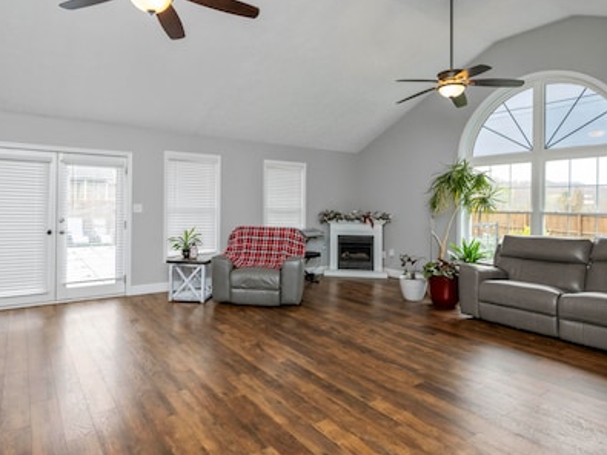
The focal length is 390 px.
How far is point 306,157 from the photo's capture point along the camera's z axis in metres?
7.27

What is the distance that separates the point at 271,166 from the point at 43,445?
5.31 metres

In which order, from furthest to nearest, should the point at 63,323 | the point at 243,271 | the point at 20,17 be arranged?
1. the point at 243,271
2. the point at 63,323
3. the point at 20,17

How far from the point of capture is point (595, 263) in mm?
4246

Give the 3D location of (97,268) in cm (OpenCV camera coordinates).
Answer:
(-279, 54, 526)

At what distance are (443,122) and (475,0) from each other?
2.15 m

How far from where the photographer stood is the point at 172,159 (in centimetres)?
578

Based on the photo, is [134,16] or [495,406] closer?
[495,406]

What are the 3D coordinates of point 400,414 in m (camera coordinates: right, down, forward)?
(0.59, 1.14, 2.53)

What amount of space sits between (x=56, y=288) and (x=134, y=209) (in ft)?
4.51

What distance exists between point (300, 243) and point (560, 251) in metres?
3.10

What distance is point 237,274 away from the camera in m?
5.03

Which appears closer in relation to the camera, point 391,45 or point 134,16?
point 134,16

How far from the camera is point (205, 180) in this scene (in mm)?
6118

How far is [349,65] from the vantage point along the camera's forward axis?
5.28 meters

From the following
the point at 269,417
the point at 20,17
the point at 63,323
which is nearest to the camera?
the point at 269,417

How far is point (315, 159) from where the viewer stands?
24.3 ft

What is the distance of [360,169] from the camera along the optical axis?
782 centimetres

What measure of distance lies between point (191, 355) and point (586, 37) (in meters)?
5.75

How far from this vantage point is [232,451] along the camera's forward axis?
83.7 inches

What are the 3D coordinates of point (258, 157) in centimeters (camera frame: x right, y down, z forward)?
(-78, -121, 666)

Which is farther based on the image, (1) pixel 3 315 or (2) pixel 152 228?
(2) pixel 152 228

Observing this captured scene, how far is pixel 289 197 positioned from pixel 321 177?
801 mm
